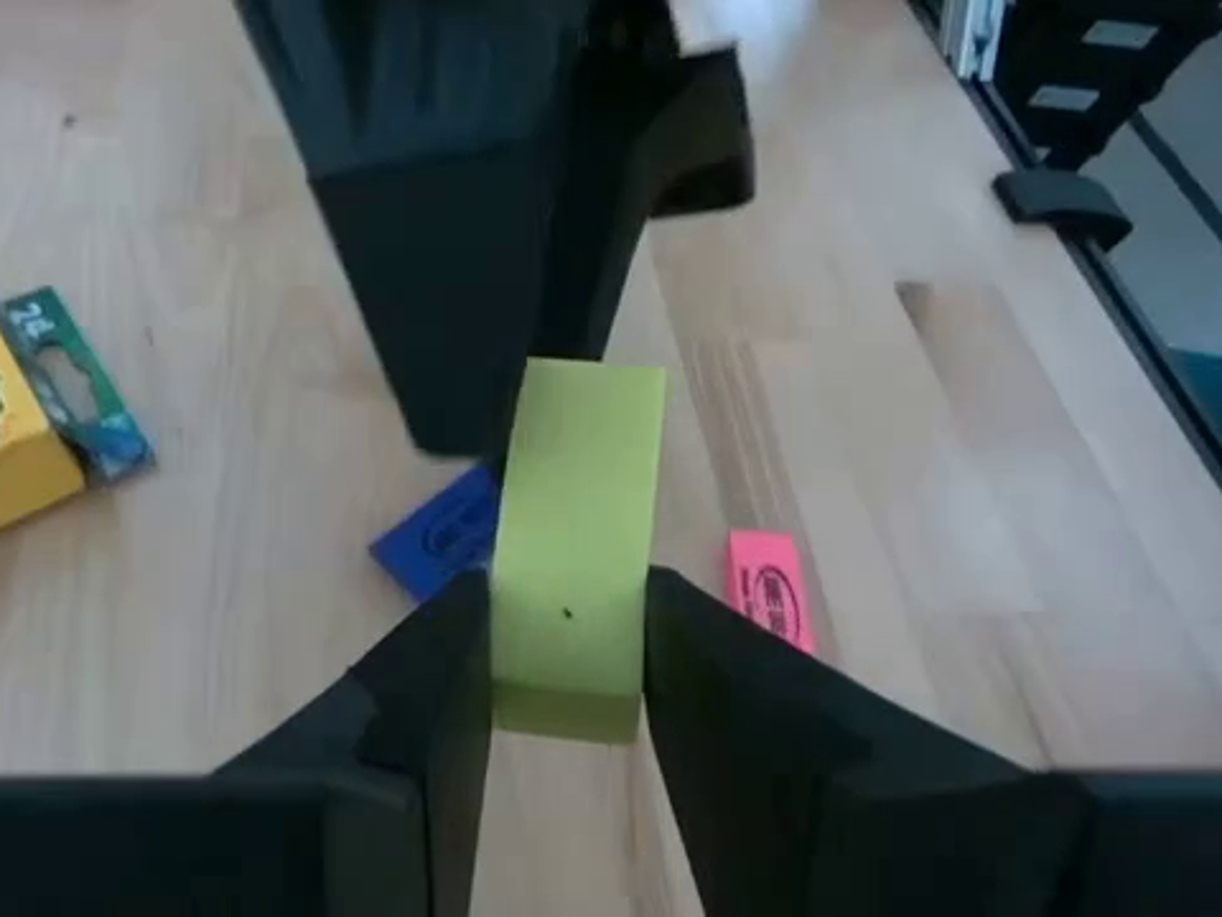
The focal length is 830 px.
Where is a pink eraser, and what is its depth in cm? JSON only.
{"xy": [767, 569], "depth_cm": 22.3}
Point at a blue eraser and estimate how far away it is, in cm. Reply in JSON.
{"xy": [444, 536], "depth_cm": 21.3}
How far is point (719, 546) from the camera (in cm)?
23.2
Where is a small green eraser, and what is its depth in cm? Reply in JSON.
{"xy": [584, 441], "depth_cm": 10.8}
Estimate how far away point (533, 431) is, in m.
0.109
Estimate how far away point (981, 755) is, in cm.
6.1
